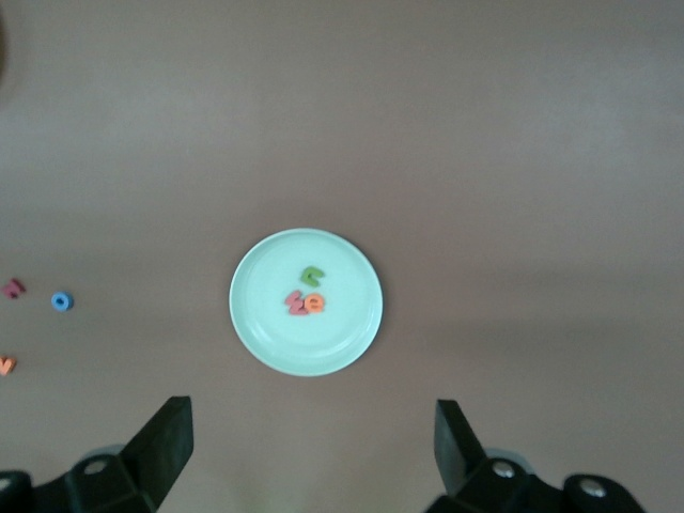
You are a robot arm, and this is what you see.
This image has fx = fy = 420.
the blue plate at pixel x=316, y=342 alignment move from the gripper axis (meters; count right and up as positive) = [-0.02, -0.10]
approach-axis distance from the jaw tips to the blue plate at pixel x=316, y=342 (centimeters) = 39
